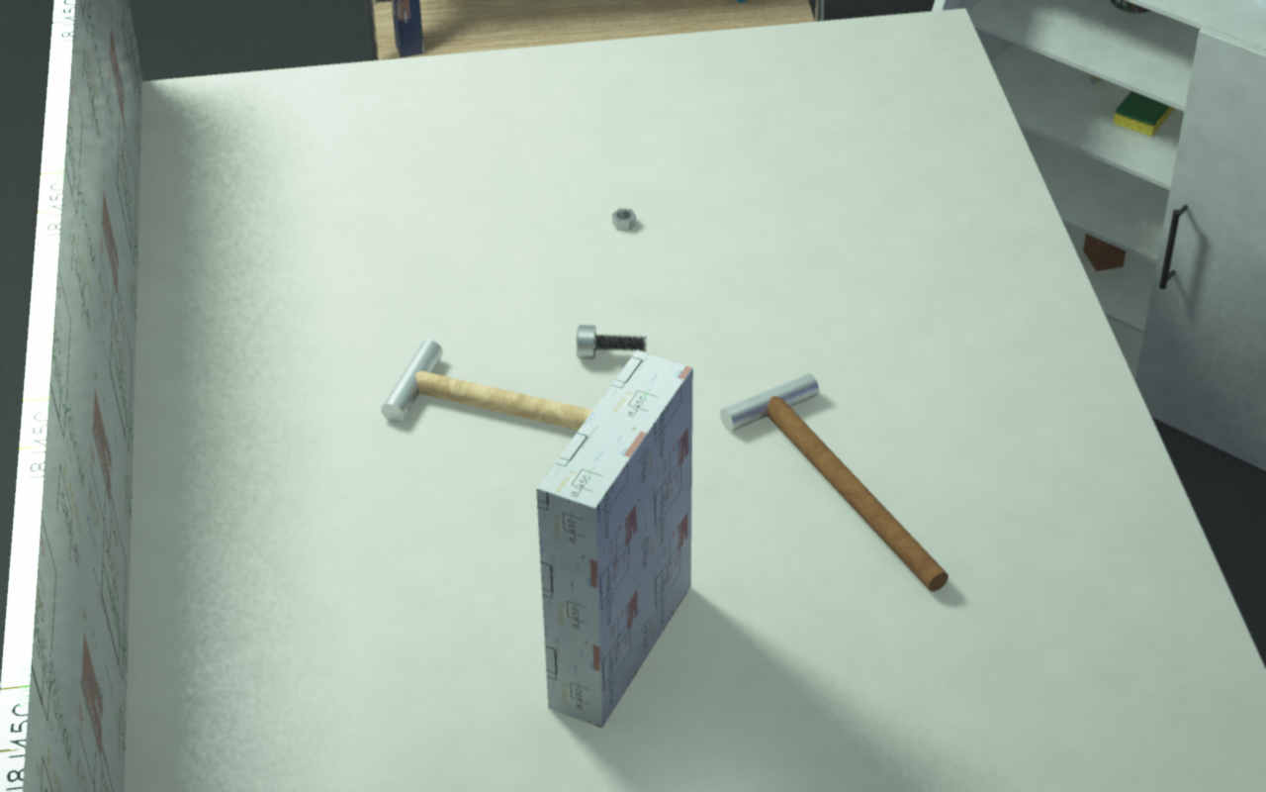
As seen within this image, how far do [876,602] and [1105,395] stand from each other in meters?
0.41

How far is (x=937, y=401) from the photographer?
2501 mm

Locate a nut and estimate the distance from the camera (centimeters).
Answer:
(624,219), 274.2 centimeters

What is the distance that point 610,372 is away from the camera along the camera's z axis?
100.06 inches

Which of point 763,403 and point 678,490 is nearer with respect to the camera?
point 678,490

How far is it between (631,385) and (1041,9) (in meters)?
1.62

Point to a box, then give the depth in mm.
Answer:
(616, 537), 2046 mm

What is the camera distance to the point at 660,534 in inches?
85.03

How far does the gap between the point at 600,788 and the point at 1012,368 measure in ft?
2.38

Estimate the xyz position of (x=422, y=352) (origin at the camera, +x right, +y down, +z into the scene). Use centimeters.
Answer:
(-23.0, -4.7, 252.9)

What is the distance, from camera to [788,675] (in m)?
2.22

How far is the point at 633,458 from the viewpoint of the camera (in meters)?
2.03

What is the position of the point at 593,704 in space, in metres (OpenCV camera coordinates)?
(-0.036, 0.287, 2.152)

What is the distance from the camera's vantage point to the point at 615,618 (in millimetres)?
2111

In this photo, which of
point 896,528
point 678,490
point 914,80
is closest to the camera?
point 678,490

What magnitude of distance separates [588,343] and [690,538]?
1.172 ft

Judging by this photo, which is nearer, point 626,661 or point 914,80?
point 626,661

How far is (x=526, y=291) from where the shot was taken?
104.18 inches

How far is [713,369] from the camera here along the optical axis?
2.54 metres
